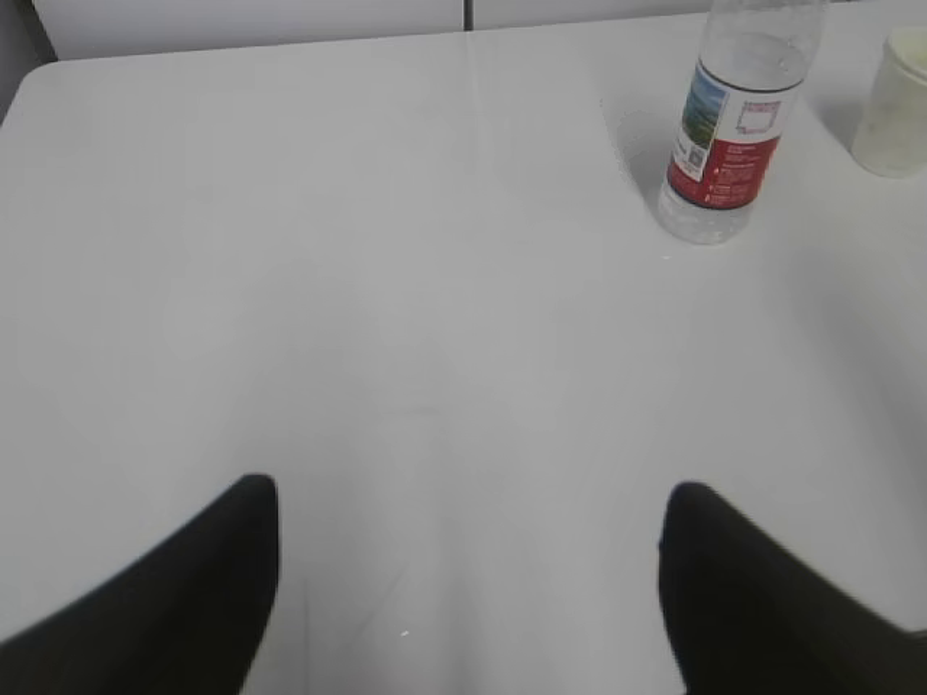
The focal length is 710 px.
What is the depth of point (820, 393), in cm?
40.5
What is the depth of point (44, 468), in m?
0.376
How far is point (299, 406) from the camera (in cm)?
40.0
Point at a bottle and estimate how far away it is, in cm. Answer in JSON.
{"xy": [727, 138], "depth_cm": 41.6}
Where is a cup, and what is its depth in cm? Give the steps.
Pixel: (897, 102)
Opposite edges: (888, 36), (888, 177)
Size in the image = 177 - 36 = 141 px
Real size ≈ 9.9 cm
Depth = focal length × real size / size in the image = 710 × 9.9 / 141 = 49.9 cm
